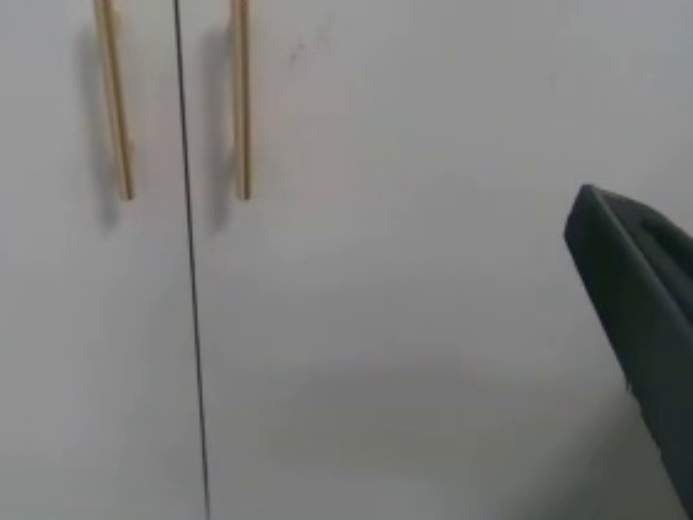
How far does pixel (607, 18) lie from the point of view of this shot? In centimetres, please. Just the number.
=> 53.2
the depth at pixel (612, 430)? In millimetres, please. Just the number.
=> 821
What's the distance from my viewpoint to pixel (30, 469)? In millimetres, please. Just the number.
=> 753
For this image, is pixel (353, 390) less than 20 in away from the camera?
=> no
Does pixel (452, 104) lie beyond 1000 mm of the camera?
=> no
